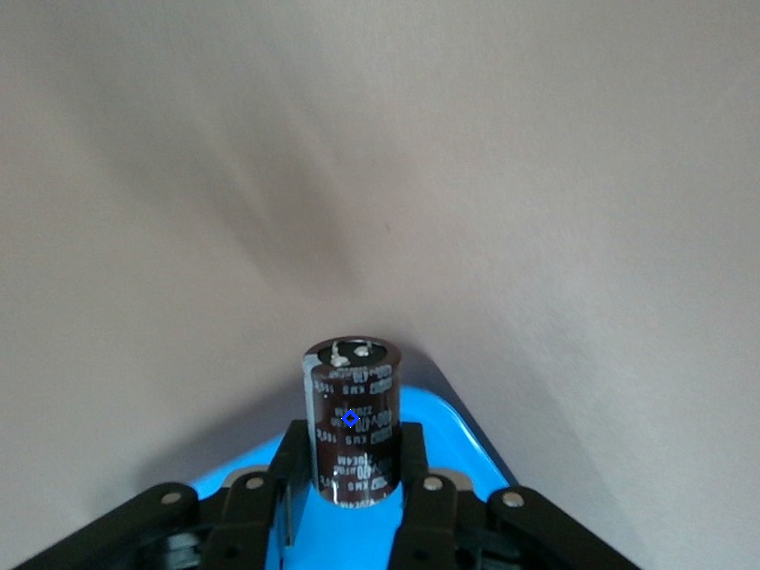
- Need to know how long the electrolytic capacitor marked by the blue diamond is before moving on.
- At full length, the electrolytic capacitor marked by the blue diamond measures close to 5.2 centimetres.
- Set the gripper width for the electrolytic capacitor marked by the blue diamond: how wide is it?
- In reality, the electrolytic capacitor marked by the blue diamond is 2.8 centimetres wide.
